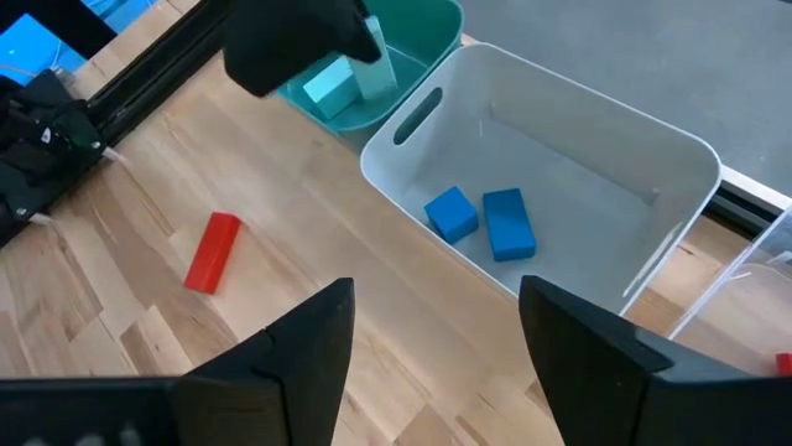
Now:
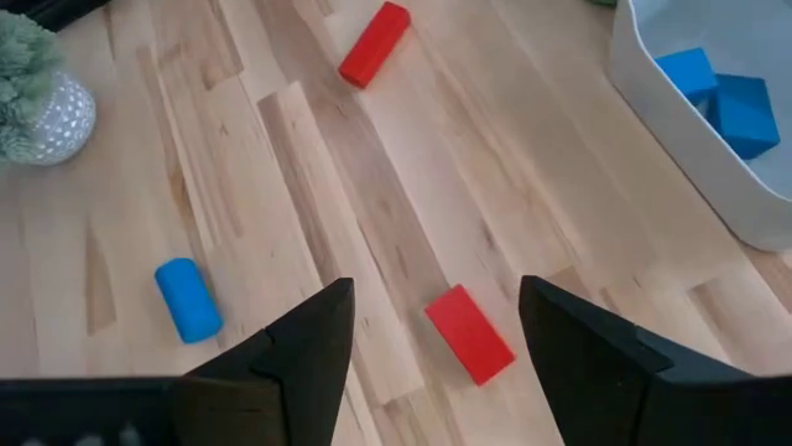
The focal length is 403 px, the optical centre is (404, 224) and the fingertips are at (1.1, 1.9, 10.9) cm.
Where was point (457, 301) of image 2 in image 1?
out of view
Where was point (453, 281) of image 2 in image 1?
out of view
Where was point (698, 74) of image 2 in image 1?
[459, 209]
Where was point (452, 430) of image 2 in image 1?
out of view
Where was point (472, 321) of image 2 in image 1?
out of view
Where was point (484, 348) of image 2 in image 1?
out of view
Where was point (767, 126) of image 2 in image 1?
[526, 234]
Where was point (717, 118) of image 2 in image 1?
[490, 235]
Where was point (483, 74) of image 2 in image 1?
[307, 247]
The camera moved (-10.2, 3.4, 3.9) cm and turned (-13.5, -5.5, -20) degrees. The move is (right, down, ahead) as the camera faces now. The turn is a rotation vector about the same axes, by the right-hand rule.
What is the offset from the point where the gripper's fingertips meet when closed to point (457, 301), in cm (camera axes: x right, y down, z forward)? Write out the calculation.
Match in image 1: out of view, so can't triangulate
Depth by eye ≈ 27.2 cm
Right of the camera = (x − centre x) × depth ÷ focal length = (457 − 404) × 27.2 ÷ 403 = 3.6 cm
Down from the camera = (y − centre y) × depth ÷ focal length = (301 − 224) × 27.2 ÷ 403 = 5.2 cm
Offset = (right, down, depth) − fingertips = (3.6, 5.2, 27.2) − (1.1, 1.9, 10.9) = (2.5, 3.3, 16.3) cm
Is that point where the fingertips would close? no
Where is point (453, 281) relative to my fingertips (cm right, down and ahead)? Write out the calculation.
Match in image 1: out of view, so can't triangulate
Depth by eye ≈ 28.6 cm
Right of the camera = (x − centre x) × depth ÷ focal length = (453 − 404) × 28.6 ÷ 403 = 3.5 cm
Down from the camera = (y − centre y) × depth ÷ focal length = (281 − 224) × 28.6 ÷ 403 = 4.0 cm
Offset = (right, down, depth) − fingertips = (3.5, 4.0, 28.6) − (1.1, 1.9, 10.9) = (2.4, 2.1, 17.7) cm
Is that point where the fingertips would close? no
